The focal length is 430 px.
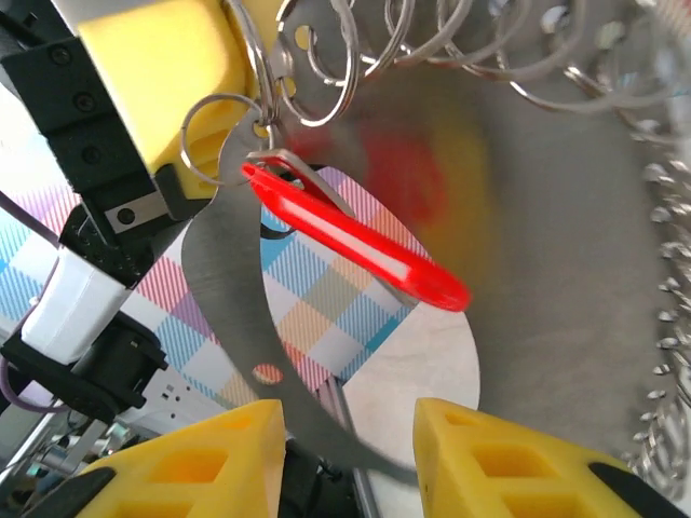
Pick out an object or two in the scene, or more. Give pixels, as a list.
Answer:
- small ring (216, 135)
- red tag (355, 242)

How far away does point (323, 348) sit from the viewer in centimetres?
86.6

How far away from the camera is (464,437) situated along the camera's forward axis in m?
0.071

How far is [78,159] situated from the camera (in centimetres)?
14.6

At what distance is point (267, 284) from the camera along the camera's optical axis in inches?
31.70

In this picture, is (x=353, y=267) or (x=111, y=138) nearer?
(x=111, y=138)

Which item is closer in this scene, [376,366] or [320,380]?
[376,366]

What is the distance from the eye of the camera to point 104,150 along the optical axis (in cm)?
14.8

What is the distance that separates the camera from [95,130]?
0.479 feet

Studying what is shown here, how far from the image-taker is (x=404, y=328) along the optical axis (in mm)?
786

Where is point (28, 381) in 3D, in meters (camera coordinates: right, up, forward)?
(-0.304, -0.118, 0.410)

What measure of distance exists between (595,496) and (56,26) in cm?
25.1

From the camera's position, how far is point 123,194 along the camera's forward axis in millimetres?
157

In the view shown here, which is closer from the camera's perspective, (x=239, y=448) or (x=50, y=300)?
(x=239, y=448)

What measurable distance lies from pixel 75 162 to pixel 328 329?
0.734 meters

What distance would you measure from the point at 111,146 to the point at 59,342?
0.306 metres

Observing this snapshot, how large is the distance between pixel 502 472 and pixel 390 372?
67.9 cm

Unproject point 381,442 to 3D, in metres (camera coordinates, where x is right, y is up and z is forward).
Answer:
(0.062, -0.273, 0.632)
